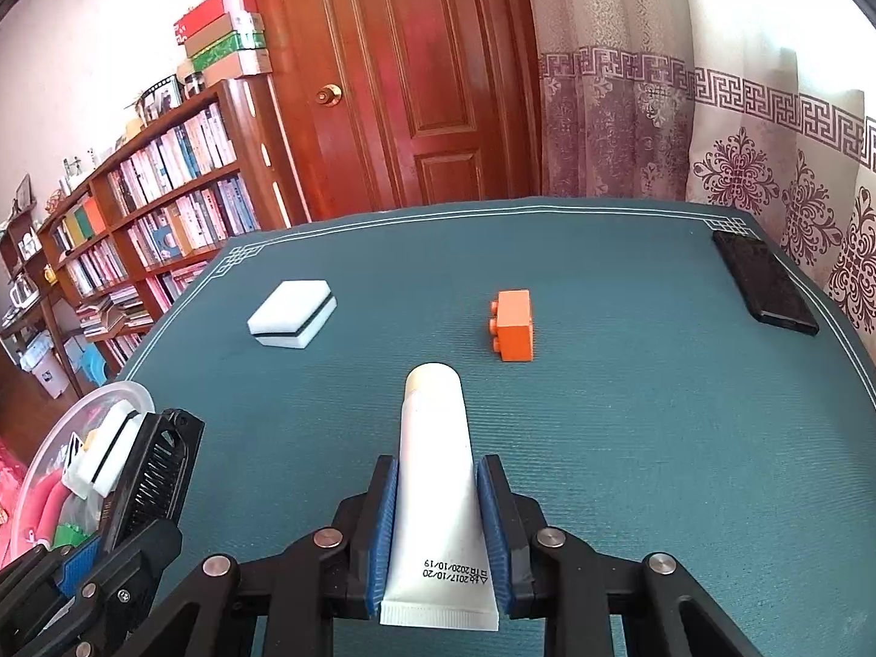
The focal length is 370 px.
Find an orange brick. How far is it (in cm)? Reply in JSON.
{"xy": [509, 323], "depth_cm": 20.6}
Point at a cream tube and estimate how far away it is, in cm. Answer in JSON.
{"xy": [439, 575], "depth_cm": 8.5}
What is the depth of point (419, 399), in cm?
13.5
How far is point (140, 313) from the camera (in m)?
1.326
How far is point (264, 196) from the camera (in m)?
0.918
